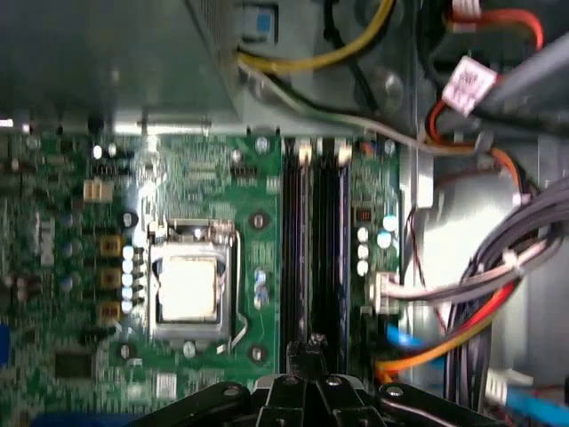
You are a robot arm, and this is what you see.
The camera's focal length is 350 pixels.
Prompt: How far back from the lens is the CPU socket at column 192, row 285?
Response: 19 cm

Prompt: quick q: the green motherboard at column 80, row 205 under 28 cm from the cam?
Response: yes

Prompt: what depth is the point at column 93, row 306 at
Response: 20 cm

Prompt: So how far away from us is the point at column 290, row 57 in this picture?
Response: 21 cm

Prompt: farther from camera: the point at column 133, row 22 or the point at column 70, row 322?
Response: the point at column 70, row 322

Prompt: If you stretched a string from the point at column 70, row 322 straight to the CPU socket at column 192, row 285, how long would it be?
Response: 8 cm

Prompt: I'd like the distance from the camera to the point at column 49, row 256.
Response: 20 cm

